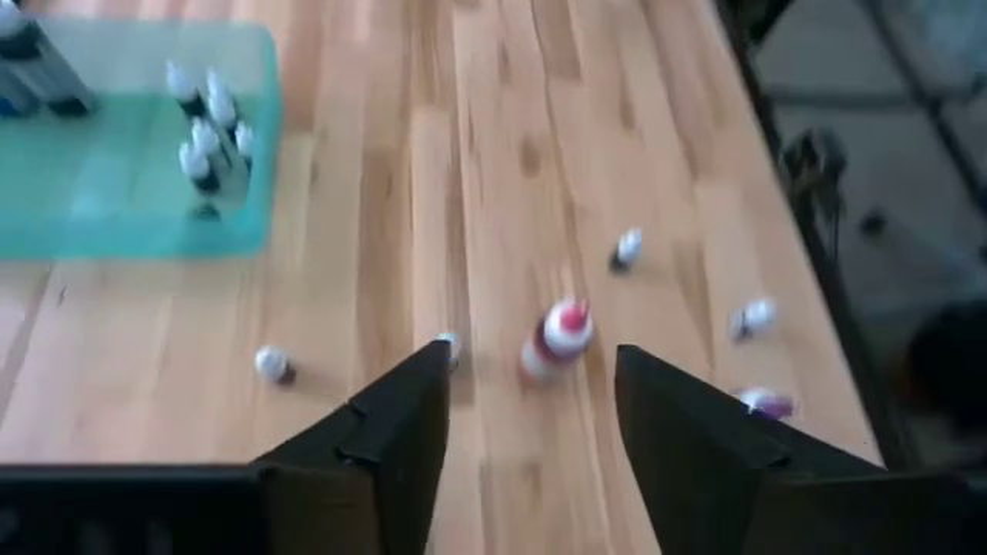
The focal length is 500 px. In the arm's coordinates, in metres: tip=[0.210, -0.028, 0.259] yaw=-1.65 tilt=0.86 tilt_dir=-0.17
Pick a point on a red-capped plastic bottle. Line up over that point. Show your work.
Red-capped plastic bottle: at (557, 339)
Spot straight below the gripper: (473, 497)
Offset right in the picture ~ 0.043 m
Offset up in the picture ~ 0.079 m
Picture right, in the arm's axes = (cos(yaw), sin(yaw)) = (cos(-1.65), sin(-1.65)) = (-0.079, -0.997)
Picture up, in the arm's axes = (-sin(yaw), cos(yaw)) = (0.997, -0.079)
Move = offset right * picture right + offset up * picture up = 0.043 * (-0.079, -0.997) + 0.079 * (0.997, -0.079) = (0.075, -0.049) m
New position = tip + move = (0.210, -0.028) + (0.075, -0.049) = (0.285, -0.077) m
Distance to move = sqrt(0.075**2 + (-0.049)**2) = 0.090 m
Lined up to begin with (within 0.02 m)? 0.090 >= 0.02, so no
